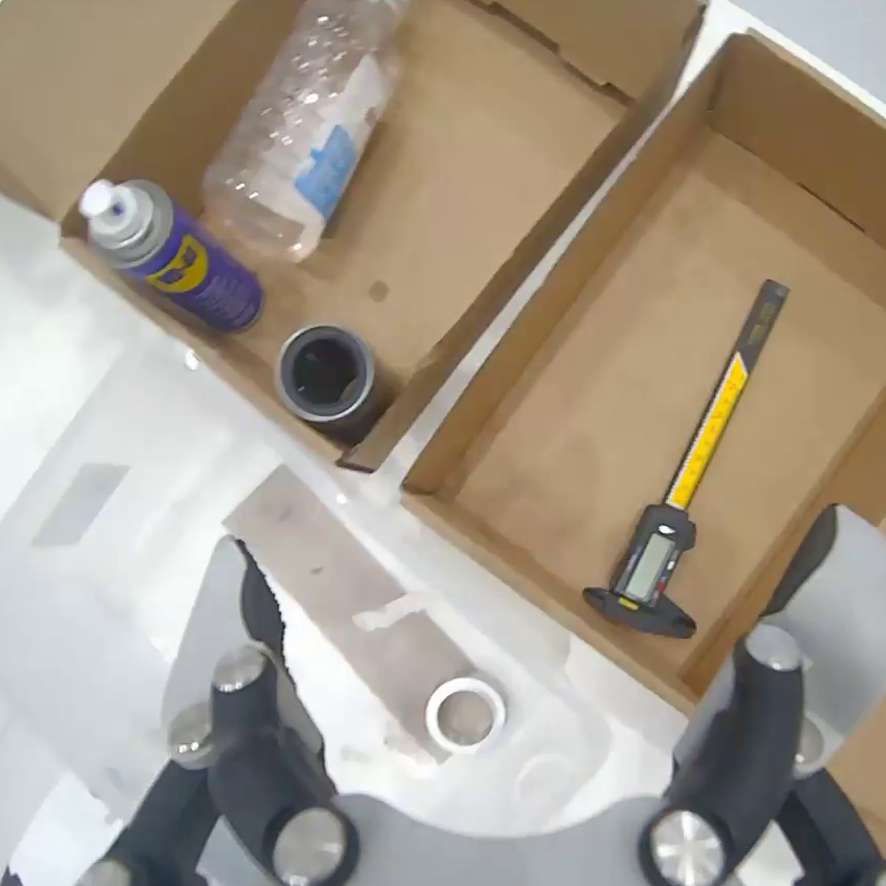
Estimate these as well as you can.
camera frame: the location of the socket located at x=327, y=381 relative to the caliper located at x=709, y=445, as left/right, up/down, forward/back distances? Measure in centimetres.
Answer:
22.1 cm to the left / 2.8 cm up / 4.5 cm back
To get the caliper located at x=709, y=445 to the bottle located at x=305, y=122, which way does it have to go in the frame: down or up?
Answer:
up
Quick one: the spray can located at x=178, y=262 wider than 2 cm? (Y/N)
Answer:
Y
